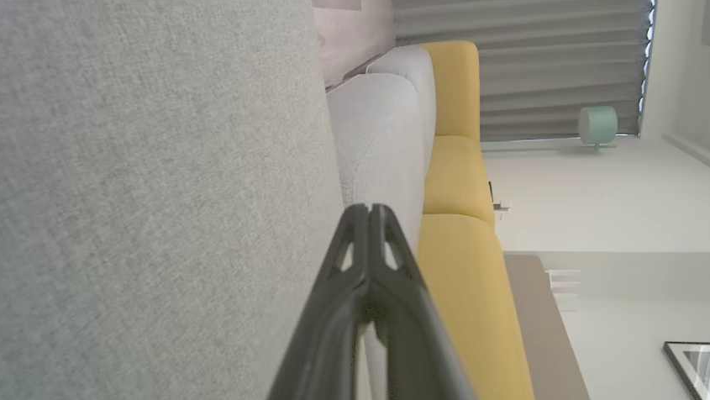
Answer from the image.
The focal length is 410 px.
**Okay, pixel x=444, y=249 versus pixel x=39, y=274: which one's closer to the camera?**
pixel x=39, y=274

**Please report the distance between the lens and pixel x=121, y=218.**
around 0.5 feet

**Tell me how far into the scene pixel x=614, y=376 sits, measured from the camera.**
around 5.1 feet

